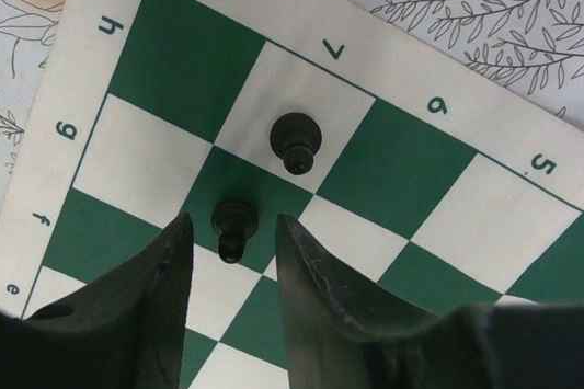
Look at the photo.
**Question:** Range to the small black pawn seen at (296, 130), in mm?
**Answer:** Approximately 142 mm

**Question:** Is the small black pawn seen at (296, 130) on the left or right of the gripper as seen in the photo?
**Answer:** Right

**Question:** What distance is the board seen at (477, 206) from the camera at, in mm?
**Answer:** Approximately 153 mm

**Question:** am i left of the board
Answer yes or no.
**Answer:** Yes

